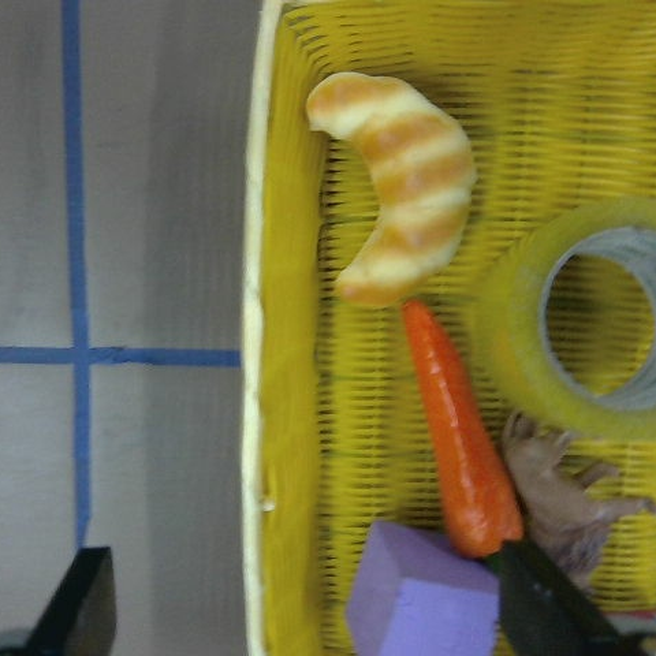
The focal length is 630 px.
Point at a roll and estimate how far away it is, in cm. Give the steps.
Position in the image: (640, 233)
Opposite edges: (580, 208), (580, 432)
Span in pixels = 432 - 208 = 224 px
Real span ~ 10.4 cm
Depth = focal length * real span / span in pixels = 630 * 10.4 / 224 = 29.2 cm
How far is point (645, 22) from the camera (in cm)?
28.5
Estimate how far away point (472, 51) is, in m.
0.309
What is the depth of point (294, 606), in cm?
33.8
